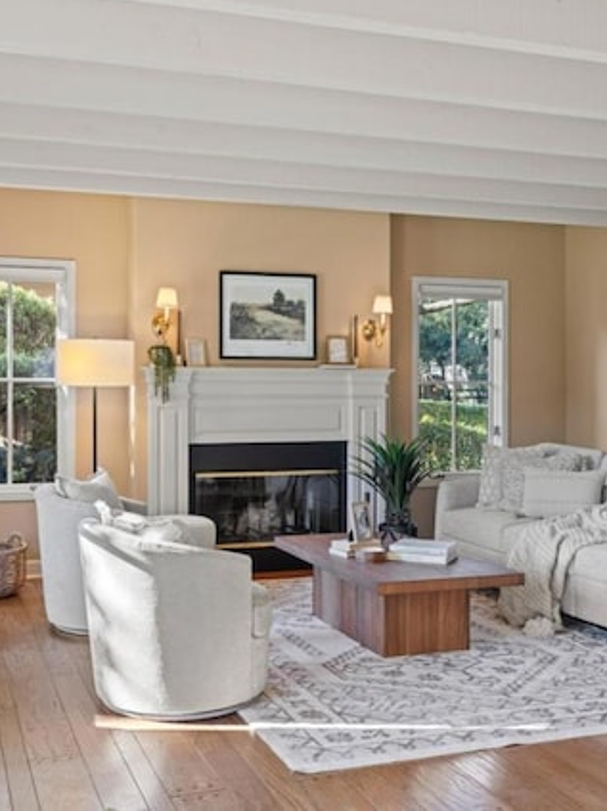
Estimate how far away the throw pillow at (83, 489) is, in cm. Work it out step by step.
Opposite edges: (53, 485), (121, 498)
Physical span ≈ 35.9 cm
Apparent span = √((121 − 53)² + (498 − 485)²) = 69 px
Focal length ≈ 1000 px
Depth = focal length × physical span ÷ apparent span = 1000 × 35.9 ÷ 69 = 520.3 cm
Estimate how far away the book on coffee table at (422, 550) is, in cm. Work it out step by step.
Opposite edges: (387, 549), (457, 554)
Physical span ≈ 33.8 cm
Apparent span = √((457 − 387)² + (554 − 549)²) = 70 px
Depth = focal length × physical span ÷ apparent span = 1000 × 33.8 ÷ 70 = 482.9 cm
